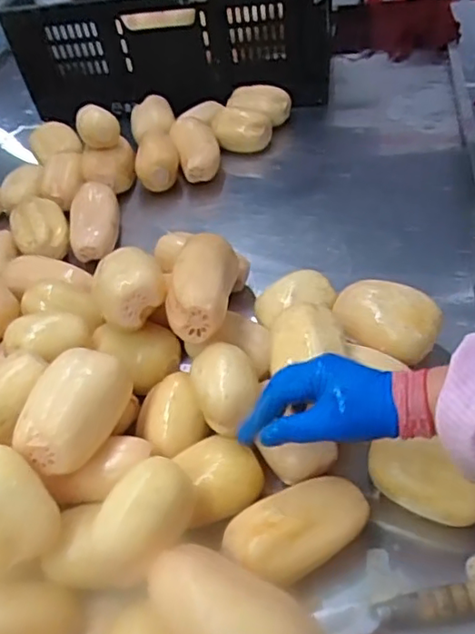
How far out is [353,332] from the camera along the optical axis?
66.9cm

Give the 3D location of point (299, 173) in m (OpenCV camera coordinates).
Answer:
(0.103, -0.238, 0.992)

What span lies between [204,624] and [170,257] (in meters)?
0.479

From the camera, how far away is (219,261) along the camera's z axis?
0.653 metres

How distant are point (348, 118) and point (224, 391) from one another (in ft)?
4.503

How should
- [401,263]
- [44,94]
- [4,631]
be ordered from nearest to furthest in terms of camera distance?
[4,631]
[401,263]
[44,94]

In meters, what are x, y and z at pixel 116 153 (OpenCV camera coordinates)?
(-0.196, -0.264, 0.967)

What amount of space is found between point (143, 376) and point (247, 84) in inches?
24.79

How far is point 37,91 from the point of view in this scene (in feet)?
3.730

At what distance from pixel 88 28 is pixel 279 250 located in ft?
1.814

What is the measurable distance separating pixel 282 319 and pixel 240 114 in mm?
498

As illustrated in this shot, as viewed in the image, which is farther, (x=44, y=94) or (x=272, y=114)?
(x=44, y=94)

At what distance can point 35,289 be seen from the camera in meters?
0.758

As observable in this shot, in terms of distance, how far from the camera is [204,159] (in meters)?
0.950

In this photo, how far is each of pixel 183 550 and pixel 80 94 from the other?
0.936 meters

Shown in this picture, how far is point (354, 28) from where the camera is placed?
1337 millimetres

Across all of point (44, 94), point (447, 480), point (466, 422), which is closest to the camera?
point (466, 422)

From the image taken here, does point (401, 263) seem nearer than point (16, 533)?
No

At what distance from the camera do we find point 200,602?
443 mm

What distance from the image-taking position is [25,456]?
534 millimetres

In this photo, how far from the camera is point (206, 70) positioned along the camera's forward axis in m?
1.075

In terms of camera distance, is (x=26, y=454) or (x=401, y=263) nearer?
(x=26, y=454)

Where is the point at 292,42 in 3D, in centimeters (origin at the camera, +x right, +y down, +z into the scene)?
(9.7, -48.2, 105.0)
